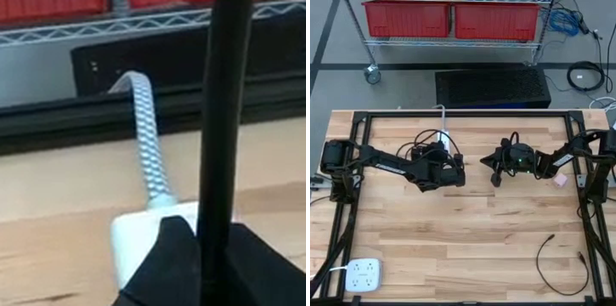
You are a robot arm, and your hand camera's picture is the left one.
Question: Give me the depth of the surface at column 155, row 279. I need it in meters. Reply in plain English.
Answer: Its depth is about 0.078 metres.

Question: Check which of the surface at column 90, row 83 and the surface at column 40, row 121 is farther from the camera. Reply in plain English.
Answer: The surface at column 90, row 83 is deeper.

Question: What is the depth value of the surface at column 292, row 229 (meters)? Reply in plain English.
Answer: Somewhere near 0.256 metres.

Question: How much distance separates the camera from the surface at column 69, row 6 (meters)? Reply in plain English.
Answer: Looks like 1.149 metres.

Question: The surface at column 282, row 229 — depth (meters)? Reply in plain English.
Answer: I'd say 0.256 metres.

